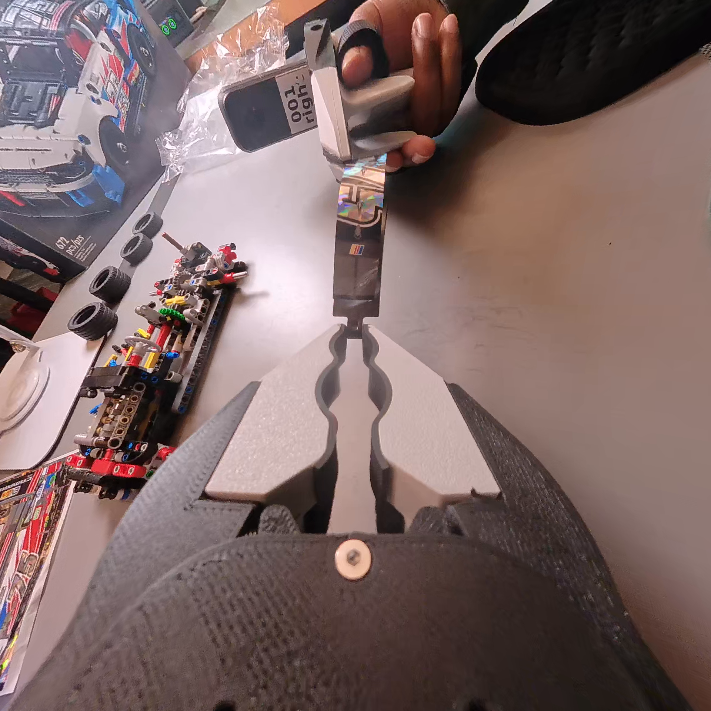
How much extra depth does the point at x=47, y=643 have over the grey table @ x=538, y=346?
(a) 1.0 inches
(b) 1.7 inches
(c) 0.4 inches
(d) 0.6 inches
b

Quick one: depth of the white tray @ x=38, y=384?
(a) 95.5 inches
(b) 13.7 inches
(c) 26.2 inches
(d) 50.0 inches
b

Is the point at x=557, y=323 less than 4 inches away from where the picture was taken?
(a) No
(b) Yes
a

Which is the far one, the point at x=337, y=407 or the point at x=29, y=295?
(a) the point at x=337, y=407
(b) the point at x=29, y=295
b

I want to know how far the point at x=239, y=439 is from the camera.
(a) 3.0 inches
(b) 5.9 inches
a

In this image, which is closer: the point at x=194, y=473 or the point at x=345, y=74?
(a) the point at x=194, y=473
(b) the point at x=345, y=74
a

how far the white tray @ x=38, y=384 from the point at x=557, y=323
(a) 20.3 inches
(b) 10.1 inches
a

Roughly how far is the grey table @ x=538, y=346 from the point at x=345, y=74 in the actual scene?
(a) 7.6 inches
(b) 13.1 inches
a

